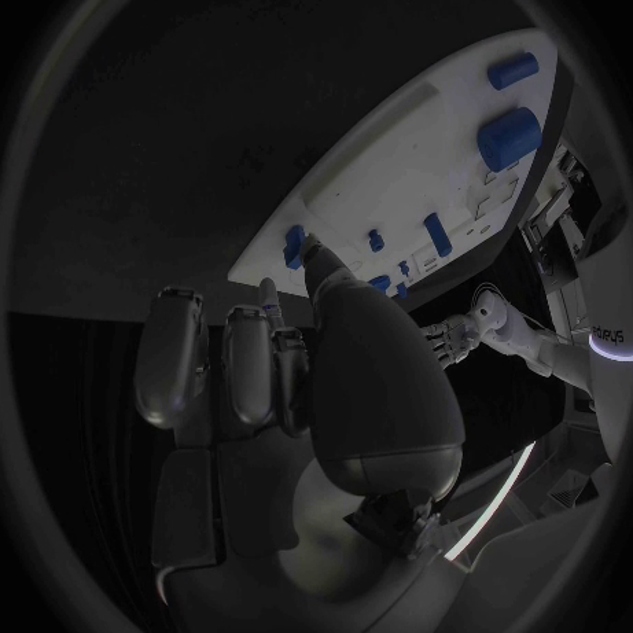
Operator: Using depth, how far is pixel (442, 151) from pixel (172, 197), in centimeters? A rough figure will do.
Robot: 21 centimeters
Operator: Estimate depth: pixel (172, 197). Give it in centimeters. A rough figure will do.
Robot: 10 centimeters
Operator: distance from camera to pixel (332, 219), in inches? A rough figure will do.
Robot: 6 inches
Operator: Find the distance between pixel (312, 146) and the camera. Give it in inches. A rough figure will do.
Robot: 4 inches
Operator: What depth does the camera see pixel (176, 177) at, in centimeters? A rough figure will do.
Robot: 9 centimeters
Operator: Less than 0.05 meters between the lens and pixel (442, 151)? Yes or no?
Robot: no
